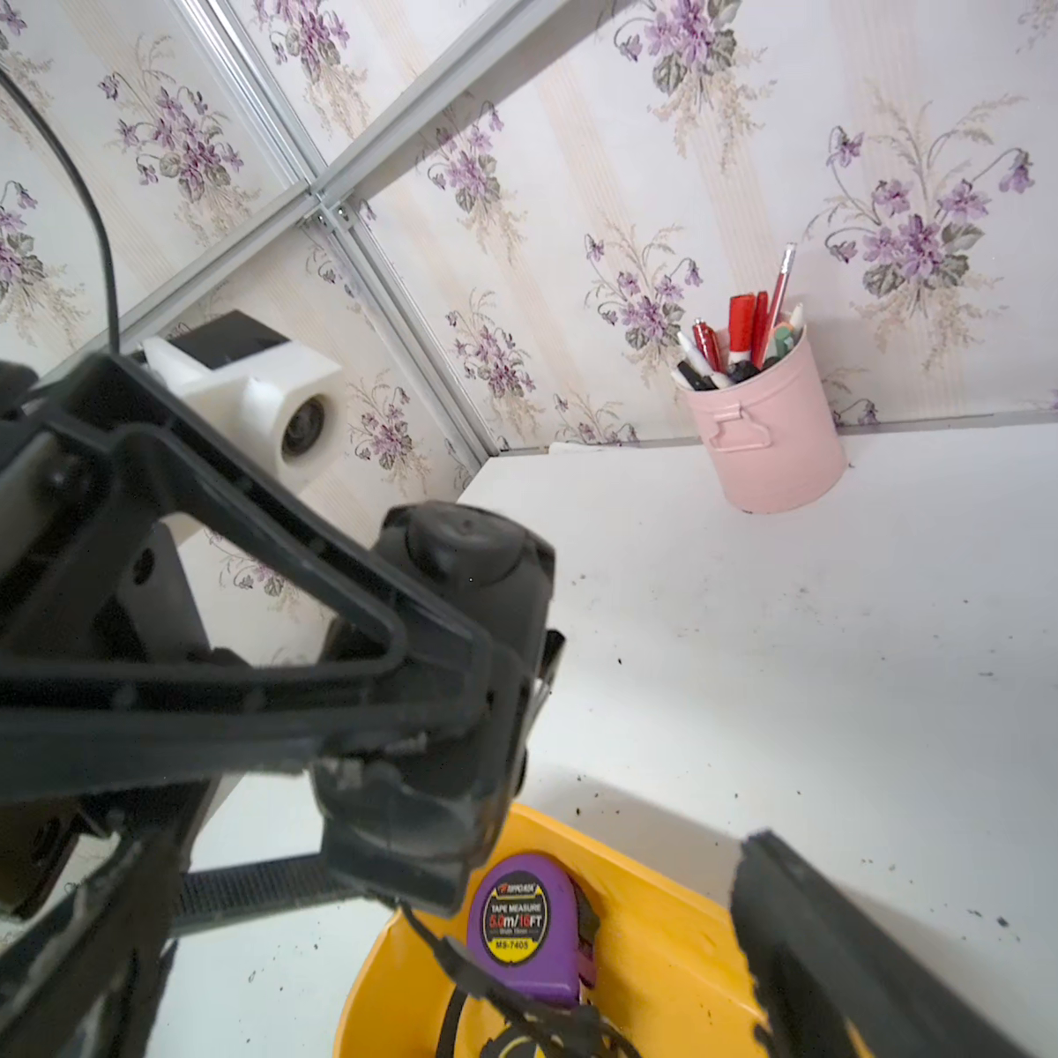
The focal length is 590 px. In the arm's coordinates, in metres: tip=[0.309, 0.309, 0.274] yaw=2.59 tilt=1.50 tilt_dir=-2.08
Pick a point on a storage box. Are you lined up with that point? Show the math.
Storage box: pixel (670, 954)
Going straight down, the gripper lands: below the image
Gap right in the image ~ -0.034 m
Gap up in the image ~ 0.099 m
Image right, in the arm's axes = (cos(yaw), sin(yaw)) = (cos(2.59), sin(2.59)) = (-0.852, 0.524)
Image up, in the arm's axes = (-sin(yaw), cos(yaw)) = (-0.524, -0.852)
Move = gap right * image right + gap up * image up = -0.034 * (-0.852, 0.524) + 0.099 * (-0.524, -0.852) = (-0.023, -0.102) m
New position = tip + move = (0.309, 0.309) + (-0.023, -0.102) = (0.286, 0.207) m
Length of the move = sqrt((-0.023)**2 + (-0.102)**2) = 0.105 m
Lined up (within 0.02 m)? 0.105 >= 0.02, so no
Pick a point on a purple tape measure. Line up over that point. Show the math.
Purple tape measure: pixel (524, 916)
Going straight down, the gripper lands: below the image
Gap right in the image ~ -0.098 m
Gap up in the image ~ 0.118 m
Image right, in the arm's axes = (cos(yaw), sin(yaw)) = (cos(2.59), sin(2.59)) = (-0.852, 0.524)
Image up, in the arm's axes = (-sin(yaw), cos(yaw)) = (-0.524, -0.852)
Move = gap right * image right + gap up * image up = -0.098 * (-0.852, 0.524) + 0.118 * (-0.524, -0.852) = (0.022, -0.152) m
New position = tip + move = (0.309, 0.309) + (0.022, -0.152) = (0.331, 0.157) m
Length of the move = sqrt(0.022**2 + (-0.152)**2) = 0.154 m
Lined up before the move (within 0.02 m)? 0.154 >= 0.02, so no
